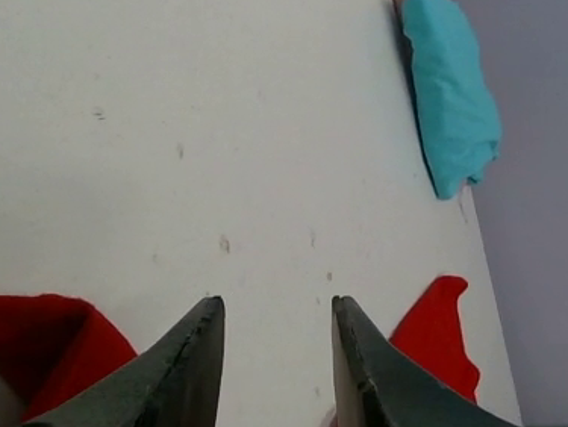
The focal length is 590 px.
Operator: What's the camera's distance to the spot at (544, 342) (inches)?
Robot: The spot at (544, 342) sits about 34.8 in away.
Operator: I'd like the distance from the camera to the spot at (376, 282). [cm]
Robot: About 42.1 cm from the camera.
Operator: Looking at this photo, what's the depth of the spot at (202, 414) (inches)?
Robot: 4.2 in.
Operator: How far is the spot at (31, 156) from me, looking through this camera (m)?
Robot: I'd say 0.179 m.
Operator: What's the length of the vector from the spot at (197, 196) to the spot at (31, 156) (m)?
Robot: That's roughly 0.082 m.
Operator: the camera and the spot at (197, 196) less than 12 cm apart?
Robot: no
